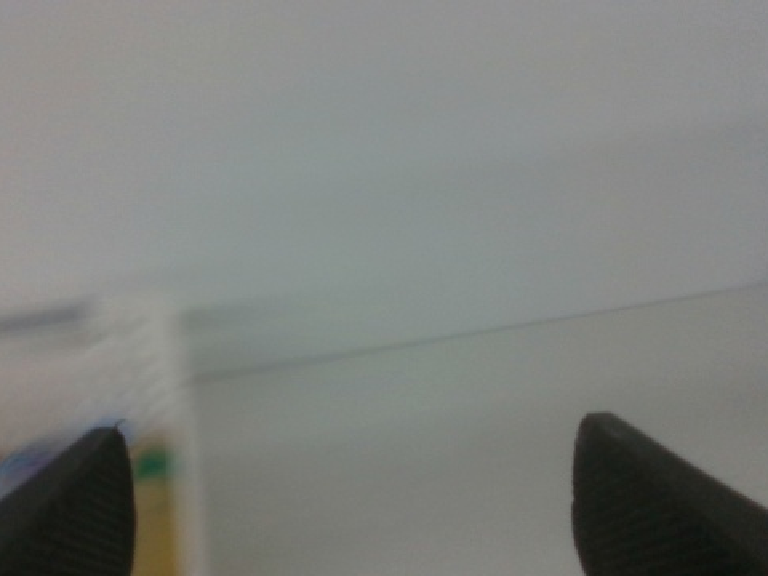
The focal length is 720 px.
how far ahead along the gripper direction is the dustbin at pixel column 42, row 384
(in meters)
Along the gripper's pointing direction, the dustbin at pixel column 42, row 384 lies ahead of the fingertips by 0.351 m.
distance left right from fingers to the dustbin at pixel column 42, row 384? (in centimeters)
The arm's lateral step to align the jaws with the dustbin at pixel column 42, row 384 is 20.5 cm left.
